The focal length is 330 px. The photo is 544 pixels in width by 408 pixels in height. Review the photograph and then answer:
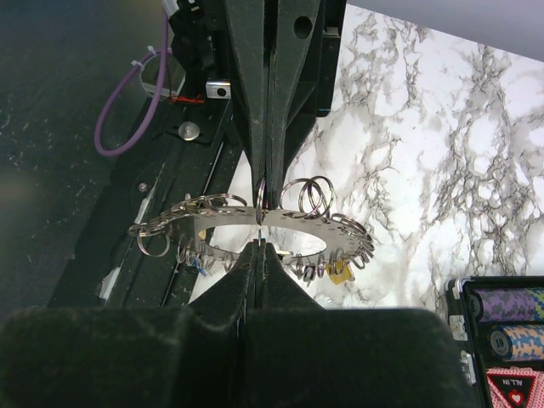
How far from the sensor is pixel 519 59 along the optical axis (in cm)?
58.7

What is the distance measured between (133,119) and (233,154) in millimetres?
150

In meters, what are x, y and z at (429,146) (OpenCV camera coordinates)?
(0.238, -0.091, 0.509)

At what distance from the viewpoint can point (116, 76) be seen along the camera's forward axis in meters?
0.49

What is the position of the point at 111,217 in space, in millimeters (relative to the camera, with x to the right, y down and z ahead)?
(-208, 15, 424)

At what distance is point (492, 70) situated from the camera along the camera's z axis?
0.57 metres

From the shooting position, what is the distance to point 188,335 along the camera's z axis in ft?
0.13

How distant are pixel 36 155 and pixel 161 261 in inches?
8.86

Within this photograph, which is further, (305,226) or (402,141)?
(402,141)

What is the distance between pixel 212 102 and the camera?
490 millimetres

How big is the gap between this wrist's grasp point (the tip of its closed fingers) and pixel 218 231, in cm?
29.3

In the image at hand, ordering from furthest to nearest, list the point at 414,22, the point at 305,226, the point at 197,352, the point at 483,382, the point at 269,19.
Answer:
the point at 414,22 → the point at 483,382 → the point at 305,226 → the point at 269,19 → the point at 197,352

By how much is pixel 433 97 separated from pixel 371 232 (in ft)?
0.86

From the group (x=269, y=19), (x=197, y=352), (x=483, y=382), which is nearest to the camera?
(x=197, y=352)

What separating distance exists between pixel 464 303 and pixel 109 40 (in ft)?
2.04

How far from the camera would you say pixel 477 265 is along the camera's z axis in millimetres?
453

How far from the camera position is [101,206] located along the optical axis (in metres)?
0.43

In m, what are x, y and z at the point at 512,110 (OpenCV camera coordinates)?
(0.397, -0.159, 0.548)

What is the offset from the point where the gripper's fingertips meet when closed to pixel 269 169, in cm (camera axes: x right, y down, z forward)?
(0.4, -3.6, 0.5)

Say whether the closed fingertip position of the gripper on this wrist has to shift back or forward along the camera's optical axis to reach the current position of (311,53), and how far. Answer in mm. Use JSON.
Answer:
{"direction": "forward", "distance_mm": 19}

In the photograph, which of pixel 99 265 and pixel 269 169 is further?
pixel 99 265

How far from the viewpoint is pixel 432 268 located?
445mm

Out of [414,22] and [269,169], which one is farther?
[414,22]

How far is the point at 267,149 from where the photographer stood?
15.4 centimetres

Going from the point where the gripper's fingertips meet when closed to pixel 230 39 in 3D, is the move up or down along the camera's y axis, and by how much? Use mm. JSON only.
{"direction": "up", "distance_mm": 96}

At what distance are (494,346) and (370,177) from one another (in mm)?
259

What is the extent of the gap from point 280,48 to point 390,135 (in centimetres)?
40.2
